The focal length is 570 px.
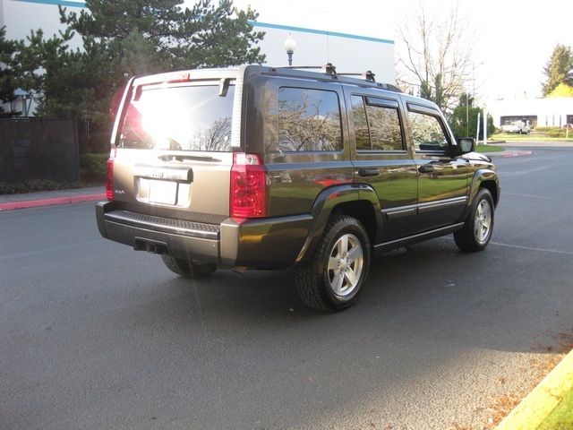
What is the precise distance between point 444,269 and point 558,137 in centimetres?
6079

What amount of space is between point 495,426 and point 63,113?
17.0 m

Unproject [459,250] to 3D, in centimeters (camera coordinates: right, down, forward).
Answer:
(228, 47, 753)

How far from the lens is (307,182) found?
4.59 metres

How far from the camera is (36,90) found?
17.7m

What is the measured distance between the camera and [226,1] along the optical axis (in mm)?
20203

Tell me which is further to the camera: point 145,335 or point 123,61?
point 123,61

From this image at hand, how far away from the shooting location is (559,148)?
39875 millimetres

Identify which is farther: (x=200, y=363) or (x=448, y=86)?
(x=448, y=86)

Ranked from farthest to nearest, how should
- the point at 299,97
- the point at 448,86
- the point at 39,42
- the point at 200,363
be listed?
the point at 448,86 → the point at 39,42 → the point at 299,97 → the point at 200,363

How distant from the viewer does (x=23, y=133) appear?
16156 millimetres

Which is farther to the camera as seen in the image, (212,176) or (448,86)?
(448,86)

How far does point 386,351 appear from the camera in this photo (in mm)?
4164

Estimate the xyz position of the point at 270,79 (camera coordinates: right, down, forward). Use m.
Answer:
(-0.12, -1.06, 4.47)

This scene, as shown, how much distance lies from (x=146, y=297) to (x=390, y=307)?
229 centimetres

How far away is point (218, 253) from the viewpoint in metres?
4.32

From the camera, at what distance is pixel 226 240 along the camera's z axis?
4.26 metres

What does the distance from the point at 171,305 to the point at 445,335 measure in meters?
2.41

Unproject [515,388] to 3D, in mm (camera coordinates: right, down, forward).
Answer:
(1431, 1084, 3580)

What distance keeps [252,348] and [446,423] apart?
1.57 m

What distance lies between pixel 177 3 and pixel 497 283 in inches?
660

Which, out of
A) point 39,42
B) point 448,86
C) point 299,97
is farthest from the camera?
point 448,86

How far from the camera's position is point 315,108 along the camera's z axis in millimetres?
4840
